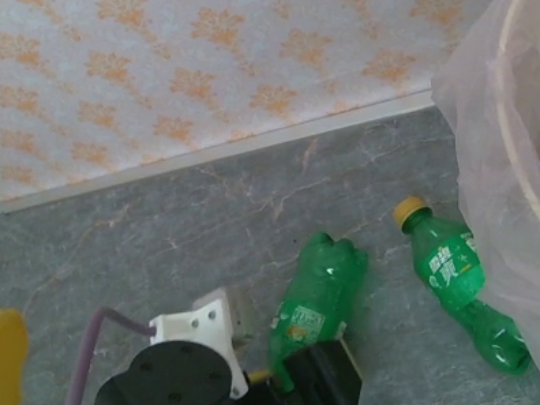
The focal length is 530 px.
Is the gripper positioned left of the green bottle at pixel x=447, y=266?

yes

Would the fingertips stop short of the green bottle with the gripper advancing 6 inches?

yes

